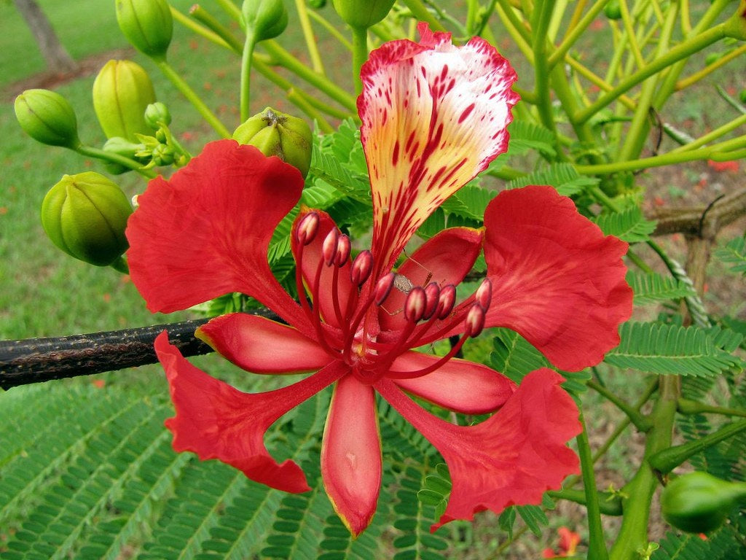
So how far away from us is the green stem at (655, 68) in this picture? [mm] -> Roughly 256 mm from the viewpoint.
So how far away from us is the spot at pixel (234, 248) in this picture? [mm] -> Roughly 216 mm from the viewpoint.
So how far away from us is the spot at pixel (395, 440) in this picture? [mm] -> Roughly 301 mm from the viewpoint.
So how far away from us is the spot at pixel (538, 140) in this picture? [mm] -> Roughly 290 mm from the viewpoint.
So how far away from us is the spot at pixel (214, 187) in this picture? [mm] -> Roughly 205 mm from the viewpoint.
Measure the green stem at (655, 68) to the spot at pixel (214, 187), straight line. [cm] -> roughly 12.3 cm
